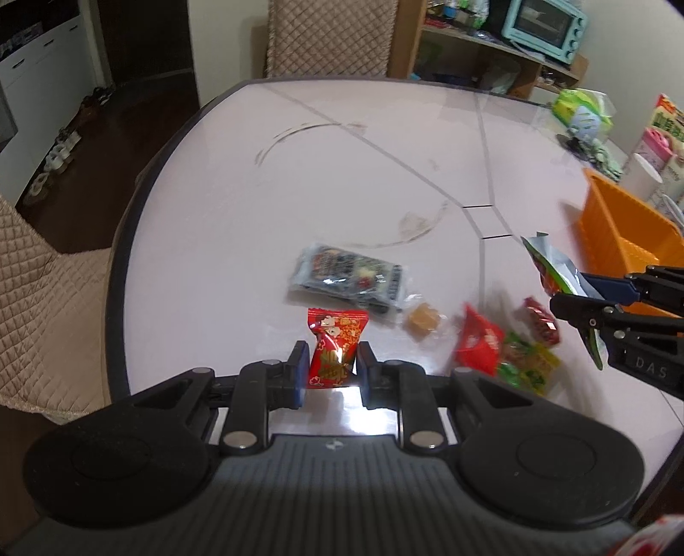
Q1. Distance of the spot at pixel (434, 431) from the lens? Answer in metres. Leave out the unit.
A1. 0.06

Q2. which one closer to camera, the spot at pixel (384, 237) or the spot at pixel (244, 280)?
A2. spot at pixel (244, 280)

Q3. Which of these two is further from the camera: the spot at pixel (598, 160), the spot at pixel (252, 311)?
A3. spot at pixel (598, 160)

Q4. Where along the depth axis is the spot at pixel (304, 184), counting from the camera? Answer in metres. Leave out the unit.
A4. 0.32

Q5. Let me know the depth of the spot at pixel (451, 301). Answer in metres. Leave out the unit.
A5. 0.26

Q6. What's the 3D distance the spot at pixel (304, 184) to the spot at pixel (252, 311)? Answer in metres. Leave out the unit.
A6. 0.15

